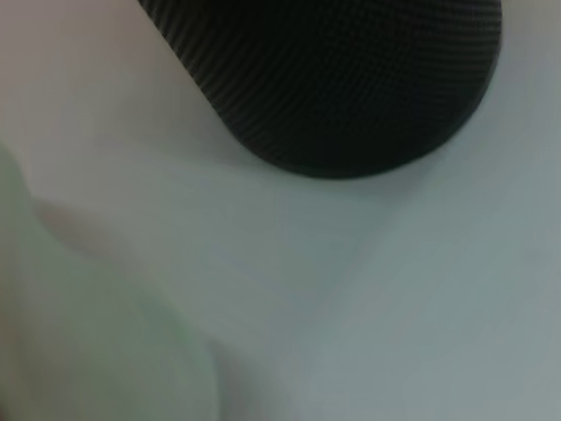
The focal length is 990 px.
Checking pixel column 38, row 224 against pixel column 190, row 174, the farther from the camera turns out to be pixel column 190, row 174.
Of pixel column 526, row 174 and pixel column 388, row 59, the lower depth value goes to pixel column 388, row 59.
Looking through the camera, pixel column 216, row 89 is about 9 inches away.
The picture puts pixel column 26, row 378 at a depth of 9 inches.
Pixel column 38, row 224 and pixel column 26, row 378 sit about 2 inches from each other.
The camera is separated from pixel column 271, row 326 by 9 inches.
